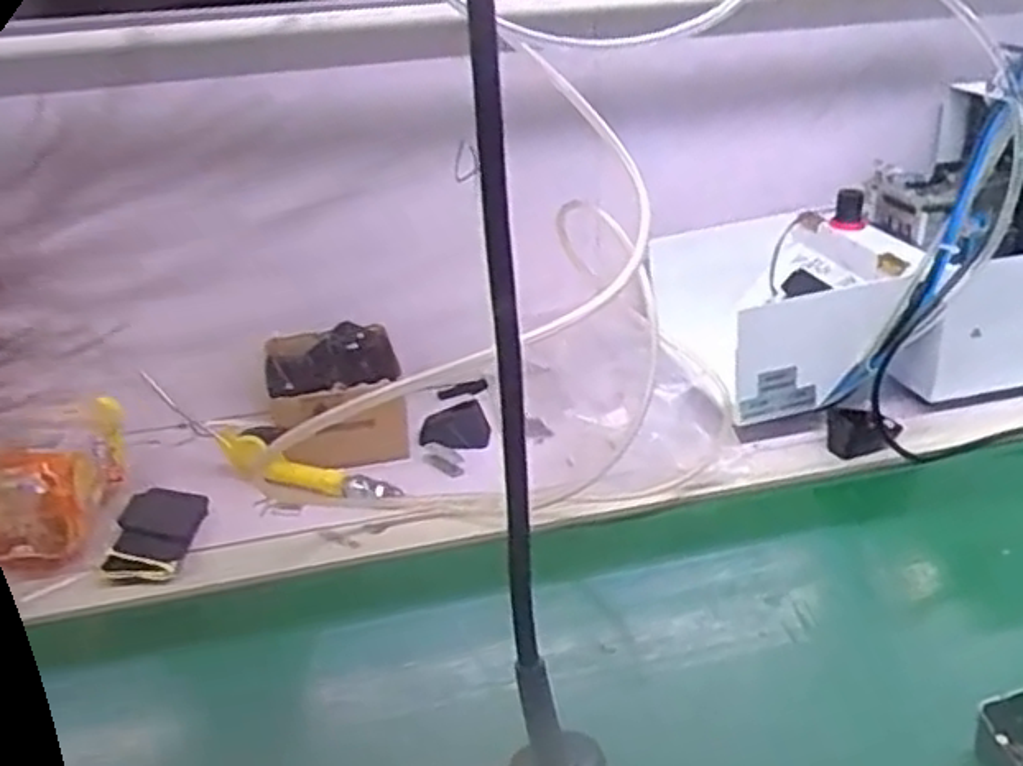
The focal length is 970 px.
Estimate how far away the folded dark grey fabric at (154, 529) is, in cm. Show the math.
Endpoints: (173, 489), (126, 583)
Real size ≈ 8.9 cm
Size in pixels = √((173 − 126)² + (583 − 489)²) = 105 px
Depth = focal length × real size ÷ size in pixels = 970 × 8.9 ÷ 105 = 82.2 cm
